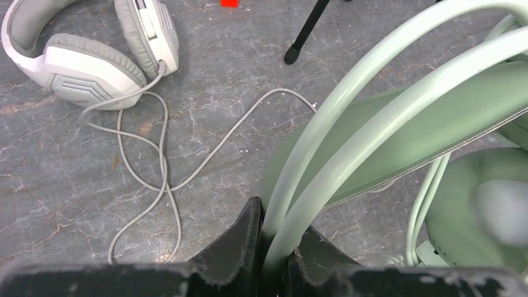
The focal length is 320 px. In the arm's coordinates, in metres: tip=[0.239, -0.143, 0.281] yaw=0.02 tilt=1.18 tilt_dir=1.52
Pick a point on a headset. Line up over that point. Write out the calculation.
Headset: pixel (81, 69)
Going straight down, the gripper lands at: (272, 205)
Offset right in the picture ≈ -0.170 m
Offset up in the picture ≈ 0.164 m
Picture right, in the arm's axes = (cos(yaw), sin(yaw)) = (cos(0.02), sin(0.02)) = (1.000, 0.020)
Picture up, in the arm's axes = (-sin(yaw), cos(yaw)) = (-0.020, 1.000)
Move = offset right × picture right + offset up × picture up = -0.170 × (1.000, 0.020) + 0.164 × (-0.020, 1.000) = (-0.173, 0.161) m
Goal = tip + move = (0.239, -0.143) + (-0.173, 0.161) = (0.066, 0.018) m
Distance to move = √((-0.173)² + 0.161²) = 0.236 m
Lined up to begin with (within 0.02 m)? 0.236 ≥ 0.02, so no
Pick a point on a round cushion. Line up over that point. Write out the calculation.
Round cushion: pixel (467, 248)
Going straight down, the gripper lands at: (272, 205)
Offset right in the picture ≈ 0.125 m
Offset up in the picture ≈ -0.019 m
Picture right, in the arm's axes = (cos(yaw), sin(yaw)) = (cos(0.02), sin(0.02)) = (1.000, 0.020)
Picture up, in the arm's axes = (-sin(yaw), cos(yaw)) = (-0.020, 1.000)
Move = offset right × picture right + offset up × picture up = 0.125 × (1.000, 0.020) + (-0.019) × (-0.020, 1.000) = (0.125, -0.017) m
Goal = tip + move = (0.239, -0.143) + (0.125, -0.017) = (0.364, -0.160) m
Distance to move = √(0.125² + (-0.017)²) = 0.126 m
Lined up to begin with (within 0.02 m)? 0.126 ≥ 0.02, so no
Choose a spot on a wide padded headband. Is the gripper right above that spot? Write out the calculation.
Wide padded headband: pixel (42, 0)
Going straight down, the gripper lands at: (272, 205)
Offset right in the picture ≈ -0.255 m
Offset up in the picture ≈ 0.290 m
Picture right, in the arm's axes = (cos(yaw), sin(yaw)) = (cos(0.02), sin(0.02)) = (1.000, 0.020)
Picture up, in the arm's axes = (-sin(yaw), cos(yaw)) = (-0.020, 1.000)
Move = offset right × picture right + offset up × picture up = -0.255 × (1.000, 0.020) + 0.290 × (-0.020, 1.000) = (-0.261, 0.285) m
Goal = tip + move = (0.239, -0.143) + (-0.261, 0.285) = (-0.022, 0.142) m
Distance to move = √((-0.261)² + 0.285²) = 0.386 m
Lined up (within 0.02 m)? 0.386 ≥ 0.02, so no
